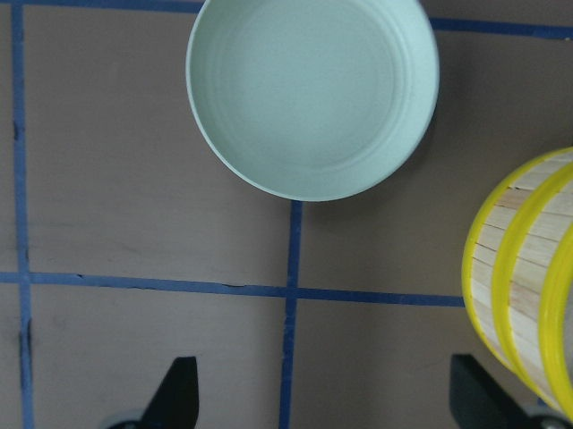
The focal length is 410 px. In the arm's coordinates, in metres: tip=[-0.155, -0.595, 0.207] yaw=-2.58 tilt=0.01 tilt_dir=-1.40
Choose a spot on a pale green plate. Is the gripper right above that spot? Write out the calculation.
Pale green plate: pixel (313, 93)
Where the gripper would land: (302, 258)
Error right in the image ≈ 0.011 m
Error up in the image ≈ 0.142 m
Image right, in the arm's axes = (cos(yaw), sin(yaw)) = (cos(-2.58), sin(-2.58)) = (-0.846, -0.533)
Image up, in the arm's axes = (-sin(yaw), cos(yaw)) = (0.533, -0.846)
Move = error right × image right + error up × image up = 0.011 × (-0.846, -0.533) + 0.142 × (0.533, -0.846) = (0.066, -0.126) m
New position = tip + move = (-0.155, -0.595) + (0.066, -0.126) = (-0.089, -0.721) m
Length of the move = √(0.066² + (-0.126)²) = 0.142 m
Lined up (within 0.02 m)? 0.142 ≥ 0.02, so no
